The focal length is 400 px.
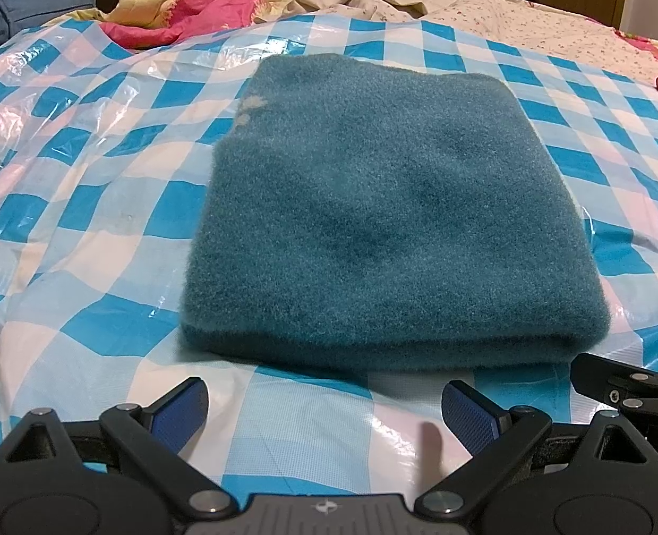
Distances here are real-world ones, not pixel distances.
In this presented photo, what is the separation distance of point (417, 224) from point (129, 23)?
767 millimetres

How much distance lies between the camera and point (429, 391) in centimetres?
18.6

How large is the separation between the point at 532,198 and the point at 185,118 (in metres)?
0.34

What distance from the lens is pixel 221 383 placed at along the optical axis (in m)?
0.16

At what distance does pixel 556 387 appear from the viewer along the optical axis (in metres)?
0.17

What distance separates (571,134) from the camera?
35.6cm

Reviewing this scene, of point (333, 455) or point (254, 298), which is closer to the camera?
point (333, 455)

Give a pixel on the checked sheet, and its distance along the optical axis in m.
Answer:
(73, 221), 0.266 m

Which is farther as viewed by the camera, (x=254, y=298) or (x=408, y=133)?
(x=408, y=133)

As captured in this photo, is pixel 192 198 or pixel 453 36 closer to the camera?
pixel 192 198

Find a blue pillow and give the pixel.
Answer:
(35, 3)

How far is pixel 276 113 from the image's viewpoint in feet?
0.72

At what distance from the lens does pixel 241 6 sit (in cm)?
70.0

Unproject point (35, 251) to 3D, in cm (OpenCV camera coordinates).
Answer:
(-24.6, -1.8, 26.7)

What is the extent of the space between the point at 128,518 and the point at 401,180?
0.600 feet

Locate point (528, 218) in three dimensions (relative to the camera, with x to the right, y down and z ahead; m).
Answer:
(0.099, -0.026, 0.179)

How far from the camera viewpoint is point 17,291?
24.3 centimetres

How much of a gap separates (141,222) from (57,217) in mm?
112

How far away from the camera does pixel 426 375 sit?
191mm
